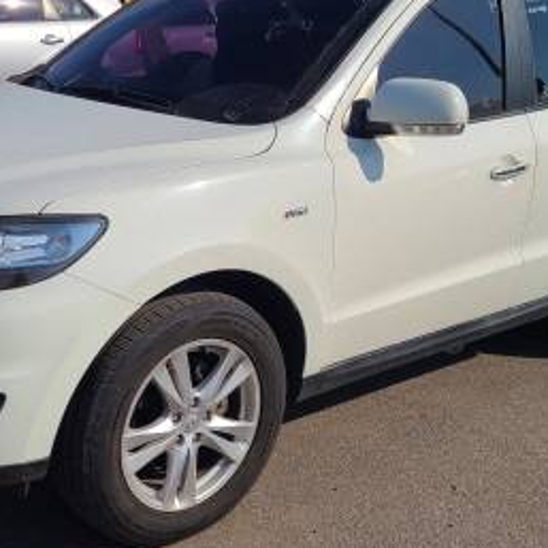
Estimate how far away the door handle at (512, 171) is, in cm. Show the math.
Opposite edges: (490, 178), (529, 164)
True span ≈ 14.5 cm
Span in the image = √((529 − 490)² + (178 − 164)²) = 41 px
Focal length ≈ 950 px
Depth = focal length × true span / span in the image = 950 × 14.5 / 41 = 336.0 cm
